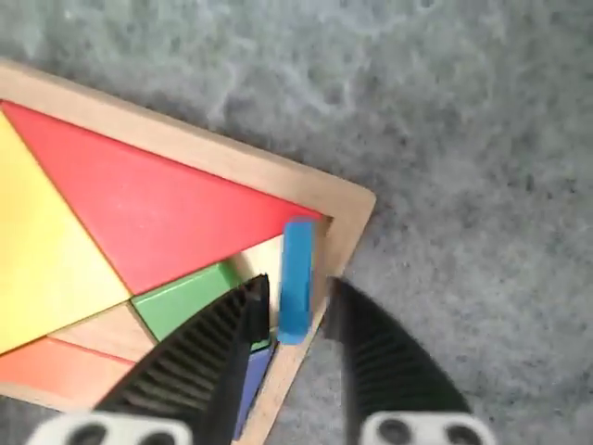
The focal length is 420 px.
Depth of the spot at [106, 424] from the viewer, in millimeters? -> ~73 mm
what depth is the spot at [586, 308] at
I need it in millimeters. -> ~147 mm
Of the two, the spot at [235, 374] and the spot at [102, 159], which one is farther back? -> the spot at [102, 159]
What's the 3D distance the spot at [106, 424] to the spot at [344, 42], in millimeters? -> ~107 mm
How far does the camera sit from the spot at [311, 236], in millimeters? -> ~114 mm
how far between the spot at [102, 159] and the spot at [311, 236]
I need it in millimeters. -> ~66 mm
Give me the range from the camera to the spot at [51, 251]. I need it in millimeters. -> ~135 mm
